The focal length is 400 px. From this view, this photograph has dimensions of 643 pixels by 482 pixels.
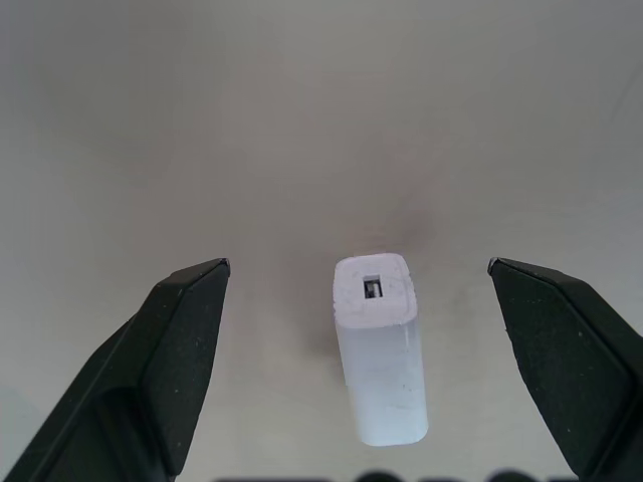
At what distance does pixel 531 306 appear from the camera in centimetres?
8.3

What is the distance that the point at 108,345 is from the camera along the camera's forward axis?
0.06 metres

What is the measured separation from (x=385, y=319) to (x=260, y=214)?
0.157 ft

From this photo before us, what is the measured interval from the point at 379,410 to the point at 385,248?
4.6cm

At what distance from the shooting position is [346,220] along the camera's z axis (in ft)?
0.39

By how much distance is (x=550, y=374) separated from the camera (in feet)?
0.25

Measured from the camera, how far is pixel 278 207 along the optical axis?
117 millimetres

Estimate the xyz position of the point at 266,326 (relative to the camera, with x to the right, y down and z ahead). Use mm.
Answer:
(-19, 29, 135)

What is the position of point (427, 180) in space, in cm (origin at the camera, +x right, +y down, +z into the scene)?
(3.0, -1.8, 11.3)

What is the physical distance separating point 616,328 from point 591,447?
0.02 m

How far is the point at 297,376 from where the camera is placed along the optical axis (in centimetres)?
14.9

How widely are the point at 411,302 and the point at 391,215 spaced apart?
2.9 cm

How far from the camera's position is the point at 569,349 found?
0.07 m

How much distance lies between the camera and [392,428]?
11.3 cm

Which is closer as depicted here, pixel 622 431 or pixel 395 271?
pixel 622 431

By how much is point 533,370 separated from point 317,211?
0.223 ft

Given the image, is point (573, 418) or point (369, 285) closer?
point (573, 418)

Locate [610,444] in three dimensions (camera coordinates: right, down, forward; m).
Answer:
(0.046, 0.032, 0.062)

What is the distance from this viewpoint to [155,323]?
6.6 centimetres

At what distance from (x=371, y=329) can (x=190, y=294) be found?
0.04 m

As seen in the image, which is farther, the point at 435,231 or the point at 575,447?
the point at 435,231
